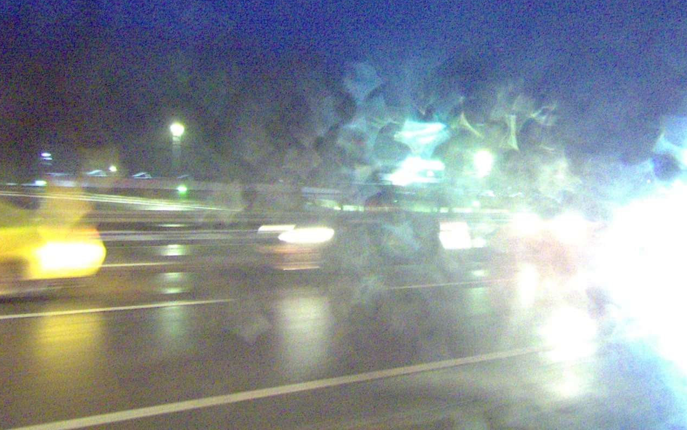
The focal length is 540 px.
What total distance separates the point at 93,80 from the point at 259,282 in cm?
4192

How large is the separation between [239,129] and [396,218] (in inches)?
869

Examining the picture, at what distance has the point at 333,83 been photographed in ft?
167

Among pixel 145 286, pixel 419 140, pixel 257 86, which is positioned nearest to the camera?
pixel 145 286

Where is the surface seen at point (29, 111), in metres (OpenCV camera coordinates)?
(-14.78, -4.67, 24.03)

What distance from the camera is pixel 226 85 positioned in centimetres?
2877

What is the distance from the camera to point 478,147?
5390 cm

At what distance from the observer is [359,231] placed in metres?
9.43

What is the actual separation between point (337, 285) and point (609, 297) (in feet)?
19.3

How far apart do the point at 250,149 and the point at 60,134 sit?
8.95m

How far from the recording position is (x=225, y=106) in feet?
95.5

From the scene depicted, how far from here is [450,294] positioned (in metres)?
7.99

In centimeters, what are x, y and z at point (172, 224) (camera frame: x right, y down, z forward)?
(-488, 25, 1498)

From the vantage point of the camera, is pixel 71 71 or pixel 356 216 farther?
pixel 71 71

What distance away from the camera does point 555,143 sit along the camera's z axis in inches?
1775

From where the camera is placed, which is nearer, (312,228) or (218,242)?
(312,228)

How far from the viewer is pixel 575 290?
10.6 feet

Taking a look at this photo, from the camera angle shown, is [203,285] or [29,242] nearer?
[29,242]

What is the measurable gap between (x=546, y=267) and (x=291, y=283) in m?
5.81

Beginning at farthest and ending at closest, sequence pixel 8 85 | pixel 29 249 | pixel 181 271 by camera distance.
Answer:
pixel 8 85 → pixel 181 271 → pixel 29 249

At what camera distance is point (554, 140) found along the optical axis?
1772 inches

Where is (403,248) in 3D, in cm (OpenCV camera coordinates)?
(108, 59, 992)

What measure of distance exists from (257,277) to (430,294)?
293 centimetres
